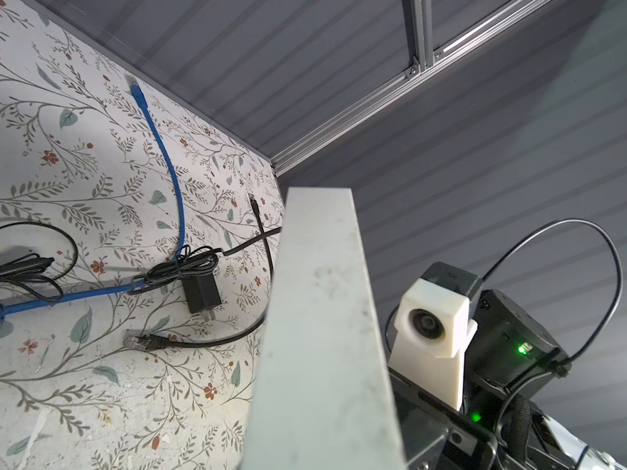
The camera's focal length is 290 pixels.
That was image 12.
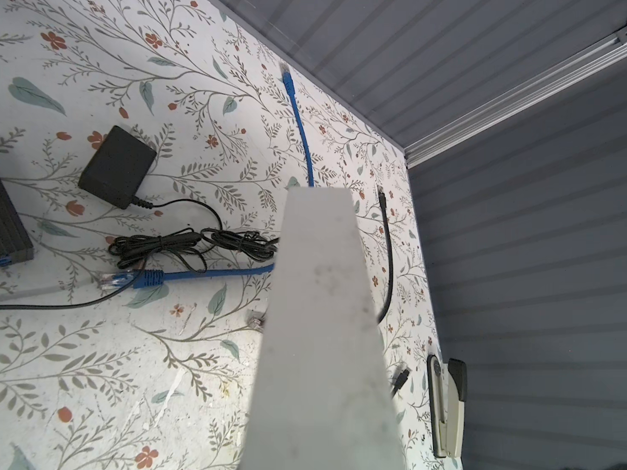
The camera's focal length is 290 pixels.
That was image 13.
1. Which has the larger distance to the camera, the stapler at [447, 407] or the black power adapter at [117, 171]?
The stapler lies farther out.
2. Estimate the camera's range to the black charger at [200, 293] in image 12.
About 14.3 inches from the camera.
